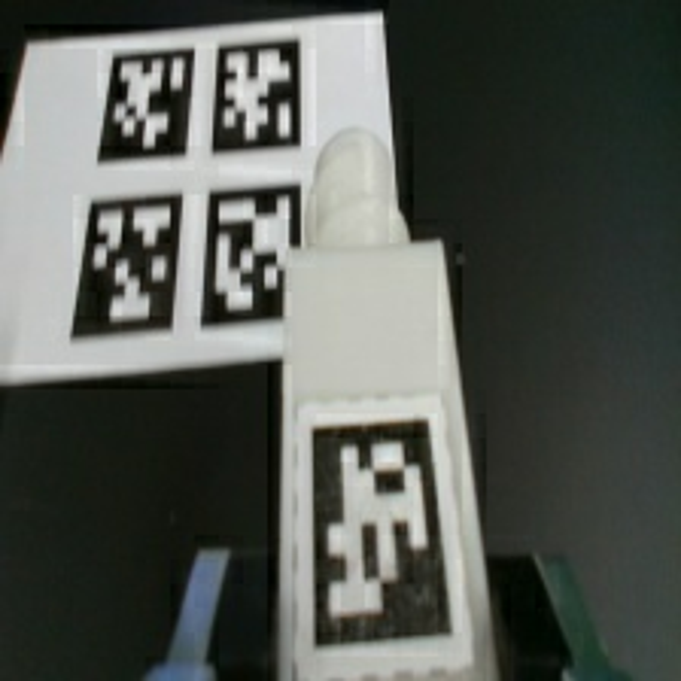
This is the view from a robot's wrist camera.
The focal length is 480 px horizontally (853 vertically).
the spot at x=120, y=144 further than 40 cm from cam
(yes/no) no
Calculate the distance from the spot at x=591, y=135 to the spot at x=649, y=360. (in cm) 7.7 cm
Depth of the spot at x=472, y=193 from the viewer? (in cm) 24.8 cm
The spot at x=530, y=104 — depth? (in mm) 265 mm
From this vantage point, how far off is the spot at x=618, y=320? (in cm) 22.6 cm
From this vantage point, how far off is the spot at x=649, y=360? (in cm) 22.0 cm
